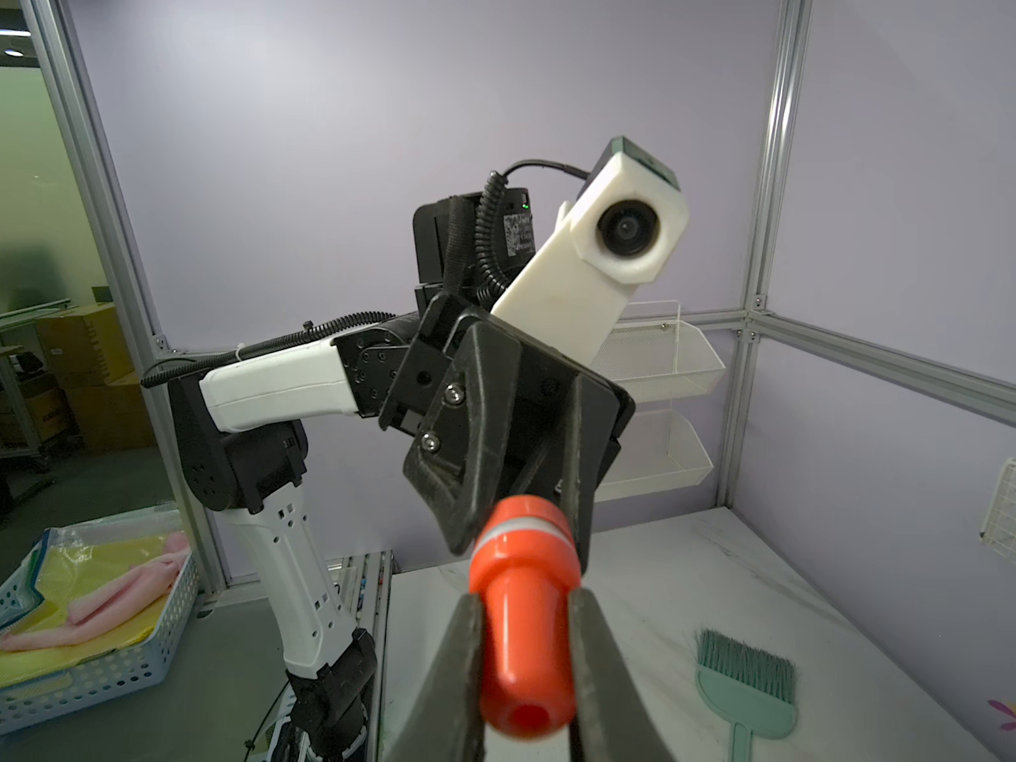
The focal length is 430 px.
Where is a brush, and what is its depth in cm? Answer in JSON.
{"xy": [743, 678], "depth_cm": 58.3}
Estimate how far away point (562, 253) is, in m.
0.170
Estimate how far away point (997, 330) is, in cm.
47.9
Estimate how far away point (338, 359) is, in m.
0.308
